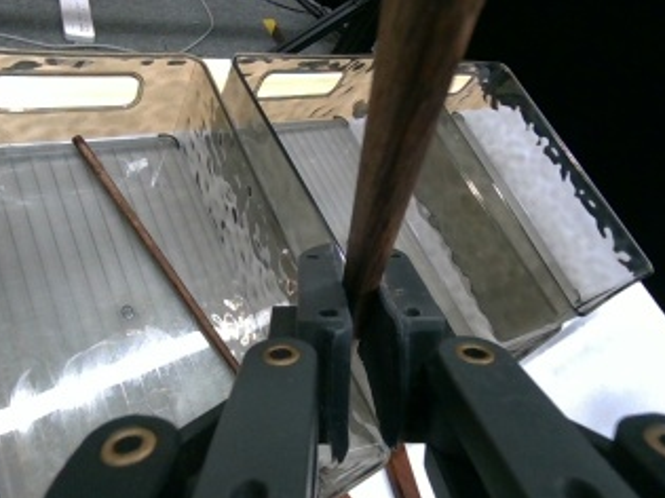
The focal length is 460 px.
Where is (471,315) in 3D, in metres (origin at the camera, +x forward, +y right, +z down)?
(0.390, 0.116, 0.056)

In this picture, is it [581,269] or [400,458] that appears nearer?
[400,458]

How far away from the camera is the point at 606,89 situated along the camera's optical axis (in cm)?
98.3

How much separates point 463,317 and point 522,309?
0.055m

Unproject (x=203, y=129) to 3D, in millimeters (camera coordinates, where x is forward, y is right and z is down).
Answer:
(303, -86, -80)

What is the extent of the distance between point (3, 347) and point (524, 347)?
31.4 centimetres

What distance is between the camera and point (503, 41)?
3.769ft

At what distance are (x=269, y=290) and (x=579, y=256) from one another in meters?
0.358

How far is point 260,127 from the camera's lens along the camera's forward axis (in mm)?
294

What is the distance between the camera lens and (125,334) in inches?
10.11

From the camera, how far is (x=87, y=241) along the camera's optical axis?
27.1cm

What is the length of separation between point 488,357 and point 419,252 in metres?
0.340

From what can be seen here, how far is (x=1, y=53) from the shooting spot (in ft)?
0.737

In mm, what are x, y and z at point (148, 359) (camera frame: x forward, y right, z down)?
(257, -105, 63)

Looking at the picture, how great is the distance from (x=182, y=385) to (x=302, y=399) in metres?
0.222

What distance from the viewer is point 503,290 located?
361 mm

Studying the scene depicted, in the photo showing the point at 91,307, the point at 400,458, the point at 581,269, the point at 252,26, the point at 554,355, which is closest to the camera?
the point at 91,307

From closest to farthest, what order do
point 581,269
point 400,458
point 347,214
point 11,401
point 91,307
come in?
point 11,401
point 91,307
point 400,458
point 347,214
point 581,269

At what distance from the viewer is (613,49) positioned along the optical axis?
95.9 cm

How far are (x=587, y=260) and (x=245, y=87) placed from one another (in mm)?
384

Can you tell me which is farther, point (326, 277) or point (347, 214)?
point (347, 214)

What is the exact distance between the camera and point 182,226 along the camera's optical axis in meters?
0.307

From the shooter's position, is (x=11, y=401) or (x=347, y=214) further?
(x=347, y=214)
